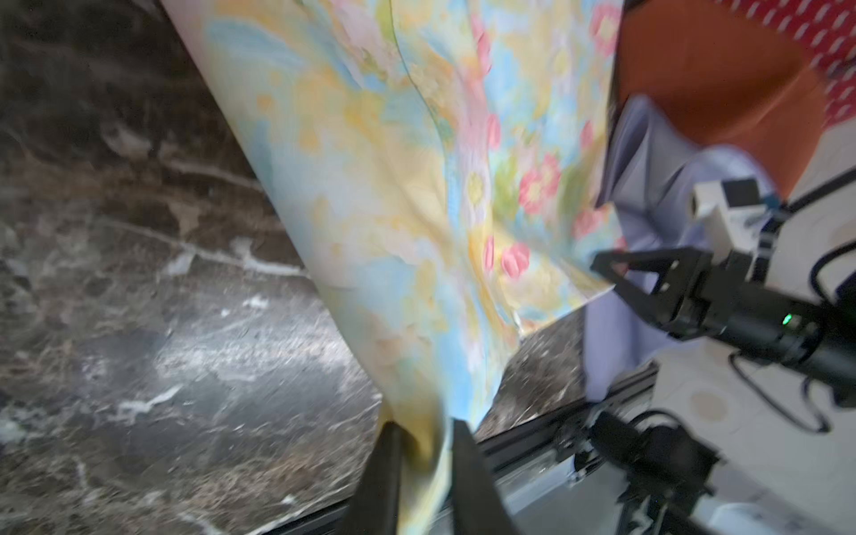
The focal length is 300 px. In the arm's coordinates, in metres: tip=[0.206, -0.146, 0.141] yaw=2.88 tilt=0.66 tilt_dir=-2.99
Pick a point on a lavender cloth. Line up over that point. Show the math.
Lavender cloth: at (658, 164)
Where the gripper would land: (310, 310)
Offset right in the picture ≈ 0.405 m
Offset up in the picture ≈ 0.105 m
Picture right, in the arm's axes = (cos(yaw), sin(yaw)) = (cos(2.88), sin(2.88)) = (-0.966, 0.259)
Picture up, in the arm's axes = (-sin(yaw), cos(yaw)) = (-0.259, -0.966)
Move = offset right × picture right + offset up × picture up = 0.405 × (-0.966, 0.259) + 0.105 × (-0.259, -0.966) = (-0.418, 0.003) m
New position = tip + move = (0.206, -0.146) + (-0.418, 0.003) = (-0.212, -0.143) m
Length of the move = √((-0.418)² + 0.003²) = 0.418 m
Lined up to begin with (within 0.02 m)? 0.418 ≥ 0.02, so no
